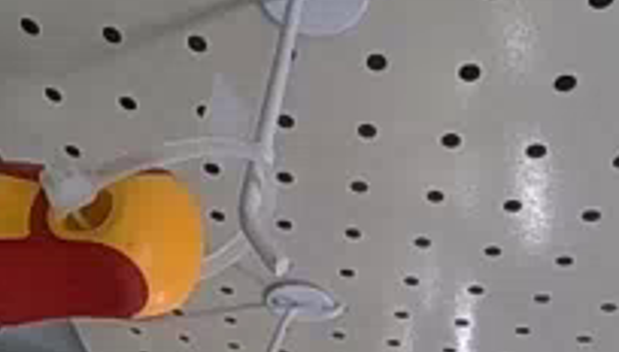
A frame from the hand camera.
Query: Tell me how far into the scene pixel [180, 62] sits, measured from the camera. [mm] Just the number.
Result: 224
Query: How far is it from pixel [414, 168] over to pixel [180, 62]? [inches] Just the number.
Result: 4
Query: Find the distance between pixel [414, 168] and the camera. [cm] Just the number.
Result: 25
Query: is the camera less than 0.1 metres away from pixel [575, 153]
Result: No.
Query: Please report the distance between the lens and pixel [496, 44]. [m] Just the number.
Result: 0.20
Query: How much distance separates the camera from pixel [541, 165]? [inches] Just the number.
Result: 9
